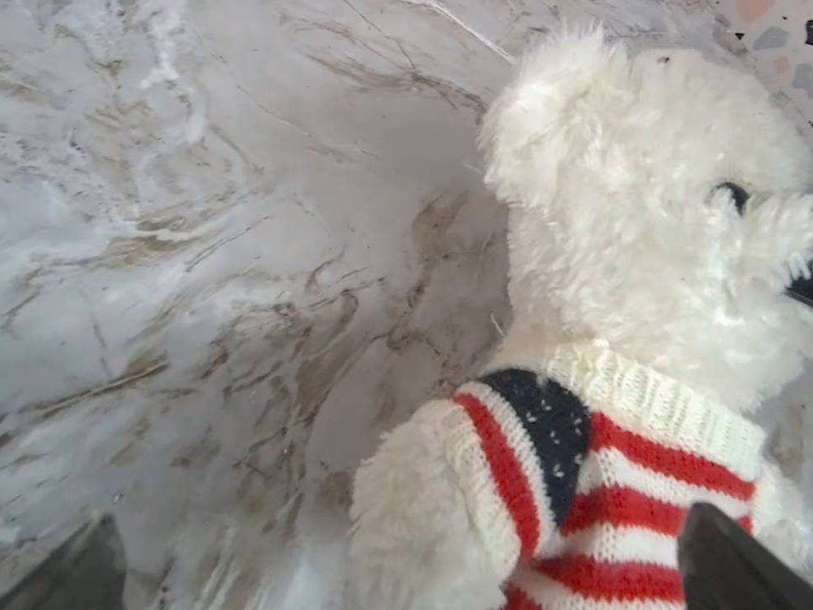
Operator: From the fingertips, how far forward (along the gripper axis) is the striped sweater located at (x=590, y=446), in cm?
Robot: 6.1 centimetres.
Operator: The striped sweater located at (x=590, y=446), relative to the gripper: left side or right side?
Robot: Right.
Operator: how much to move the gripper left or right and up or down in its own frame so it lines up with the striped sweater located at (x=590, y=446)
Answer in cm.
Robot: 5.8 centimetres right, then 4.2 centimetres down.
